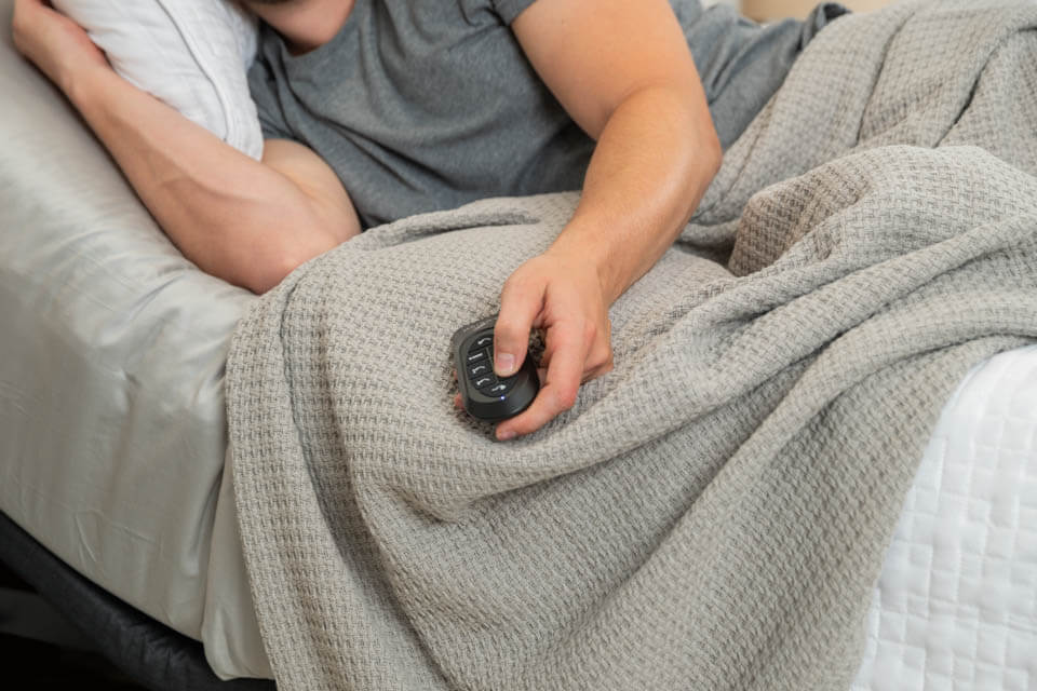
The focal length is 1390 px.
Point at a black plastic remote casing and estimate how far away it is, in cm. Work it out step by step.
Position in the image: (484, 379)
Opposite edges: (460, 328), (514, 416)
Apparent size = √((514 − 460)² + (416 − 328)²) = 103 px
Physical size ≈ 7.5 cm
Depth = focal length × physical size ÷ apparent size = 1390 × 7.5 ÷ 103 = 101.2 cm
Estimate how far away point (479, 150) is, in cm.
144.0
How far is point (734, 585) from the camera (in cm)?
99.5
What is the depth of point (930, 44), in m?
1.286
